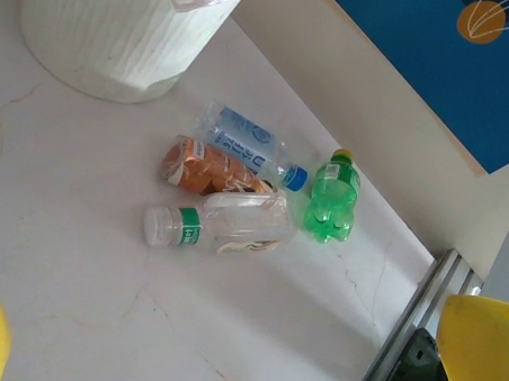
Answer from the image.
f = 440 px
Sorting the blue-capped bottle at (228, 130) and the green plastic bottle at (335, 192) by pixel row counted from the top, smallest first, which ends up first in the list: the blue-capped bottle at (228, 130) or the green plastic bottle at (335, 192)?
[A] the green plastic bottle
[B] the blue-capped bottle
[B]
If the blue-capped bottle at (228, 130) and the green plastic bottle at (335, 192) swapped places, on which side of the blue-capped bottle at (228, 130) would the green plastic bottle at (335, 192) then be in the image, right or left?
[A] right
[B] left
[B]
Which side of the blue-capped bottle at (228, 130) needs a block so the green plastic bottle at (335, 192) can't slide sideways into it, right or left, from the camera's view?
[A] right
[B] left
[A]
